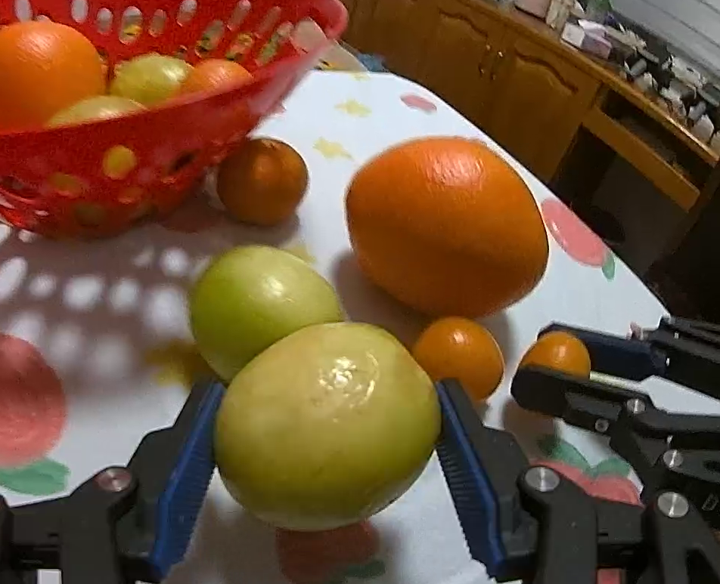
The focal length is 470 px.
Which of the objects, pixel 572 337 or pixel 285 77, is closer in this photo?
pixel 285 77

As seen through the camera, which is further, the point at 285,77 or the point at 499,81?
the point at 499,81

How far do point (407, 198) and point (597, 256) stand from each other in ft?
0.679

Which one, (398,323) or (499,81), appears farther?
(499,81)

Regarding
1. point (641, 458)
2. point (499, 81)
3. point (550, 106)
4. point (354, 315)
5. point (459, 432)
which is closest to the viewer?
point (459, 432)

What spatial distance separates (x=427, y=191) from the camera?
178 millimetres

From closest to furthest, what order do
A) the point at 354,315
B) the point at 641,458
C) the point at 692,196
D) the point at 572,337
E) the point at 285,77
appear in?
the point at 641,458
the point at 285,77
the point at 572,337
the point at 354,315
the point at 692,196

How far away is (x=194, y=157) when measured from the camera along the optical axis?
0.552 ft

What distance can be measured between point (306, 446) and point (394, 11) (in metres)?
2.019

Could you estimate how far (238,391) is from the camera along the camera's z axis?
0.101 metres

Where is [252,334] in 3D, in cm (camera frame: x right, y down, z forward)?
(-3.3, 1.3, 14.0)

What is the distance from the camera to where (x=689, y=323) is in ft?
0.619

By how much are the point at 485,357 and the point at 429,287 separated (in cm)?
3.7

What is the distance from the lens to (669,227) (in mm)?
1377

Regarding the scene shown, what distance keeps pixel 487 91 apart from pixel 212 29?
55.93 inches

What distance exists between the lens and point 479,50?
4.739 ft

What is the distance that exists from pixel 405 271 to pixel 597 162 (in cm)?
156.7

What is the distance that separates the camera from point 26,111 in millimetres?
169

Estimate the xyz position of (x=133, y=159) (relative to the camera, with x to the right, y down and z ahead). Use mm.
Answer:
(-76, -44, 139)

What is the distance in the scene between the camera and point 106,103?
0.564 ft

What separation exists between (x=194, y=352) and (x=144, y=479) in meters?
0.103

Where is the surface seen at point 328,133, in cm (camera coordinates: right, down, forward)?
(-2.2, -11.5, 32.4)

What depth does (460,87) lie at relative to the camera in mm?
1567
